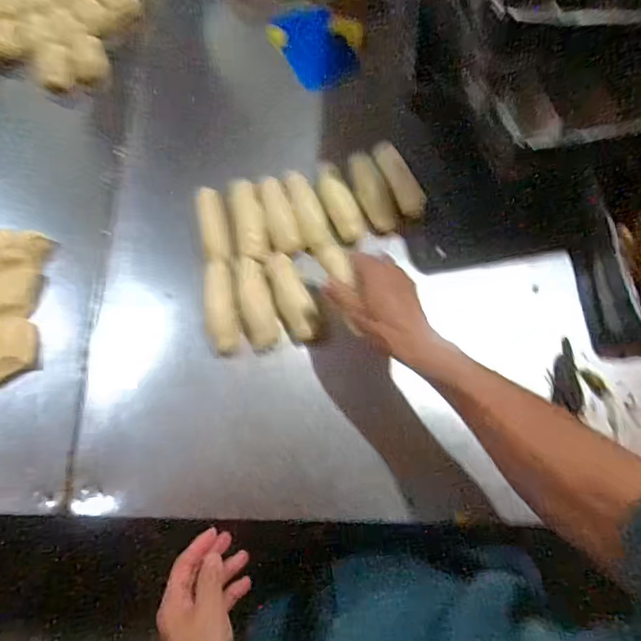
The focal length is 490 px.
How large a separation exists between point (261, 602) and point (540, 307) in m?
0.447

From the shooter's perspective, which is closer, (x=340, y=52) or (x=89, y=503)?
(x=89, y=503)

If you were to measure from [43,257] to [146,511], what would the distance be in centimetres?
32.9

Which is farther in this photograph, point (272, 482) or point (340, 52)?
point (340, 52)

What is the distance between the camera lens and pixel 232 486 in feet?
1.788

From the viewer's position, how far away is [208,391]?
0.570 m

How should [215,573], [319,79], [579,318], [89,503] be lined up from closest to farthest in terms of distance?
[215,573]
[89,503]
[579,318]
[319,79]

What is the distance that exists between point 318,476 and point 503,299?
0.310 metres

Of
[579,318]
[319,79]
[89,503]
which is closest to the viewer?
[89,503]

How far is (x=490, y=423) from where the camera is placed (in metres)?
0.413

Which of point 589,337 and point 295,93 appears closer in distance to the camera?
point 589,337

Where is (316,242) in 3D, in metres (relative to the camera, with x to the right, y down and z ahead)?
(-0.005, -0.094, 0.598)

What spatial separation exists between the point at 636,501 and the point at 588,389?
243 mm

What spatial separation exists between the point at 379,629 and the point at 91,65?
0.774m

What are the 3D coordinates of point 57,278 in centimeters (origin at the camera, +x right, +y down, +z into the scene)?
(-32.5, -5.2, 61.1)

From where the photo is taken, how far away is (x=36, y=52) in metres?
0.695

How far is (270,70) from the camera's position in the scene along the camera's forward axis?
0.694 metres

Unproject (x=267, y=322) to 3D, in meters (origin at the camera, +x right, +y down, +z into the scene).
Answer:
(-0.062, 0.003, 0.573)

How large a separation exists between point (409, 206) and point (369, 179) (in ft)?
0.196

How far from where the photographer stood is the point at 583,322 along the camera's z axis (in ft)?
1.926

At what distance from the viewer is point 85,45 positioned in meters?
0.700

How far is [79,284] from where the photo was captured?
62.1 centimetres

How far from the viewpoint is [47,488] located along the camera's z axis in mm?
538
